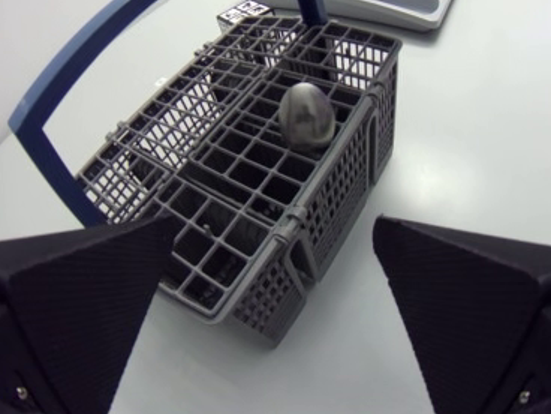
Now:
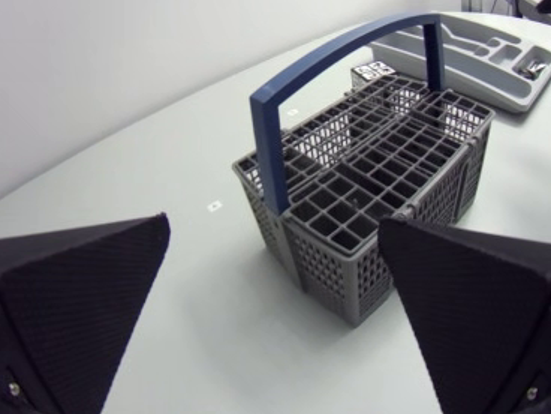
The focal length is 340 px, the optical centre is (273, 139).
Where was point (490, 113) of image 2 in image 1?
[394, 42]
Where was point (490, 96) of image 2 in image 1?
[390, 17]
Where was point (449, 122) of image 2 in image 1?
[341, 64]
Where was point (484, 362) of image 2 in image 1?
on the gripper
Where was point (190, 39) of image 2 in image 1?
[43, 25]
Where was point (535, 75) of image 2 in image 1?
out of view
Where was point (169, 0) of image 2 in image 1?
out of view
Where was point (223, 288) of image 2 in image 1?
hidden
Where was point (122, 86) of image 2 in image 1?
out of view
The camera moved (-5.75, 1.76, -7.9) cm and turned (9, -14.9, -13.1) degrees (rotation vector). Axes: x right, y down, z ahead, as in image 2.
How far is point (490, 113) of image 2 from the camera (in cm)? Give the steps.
In image 1: (394, 42)
Lens distortion: too large to triangulate
Depth by eye ≈ 27.7 cm
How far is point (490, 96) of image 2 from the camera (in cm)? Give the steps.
In image 1: (390, 17)
Lens distortion: too large to triangulate
Depth by eye ≈ 46.9 cm
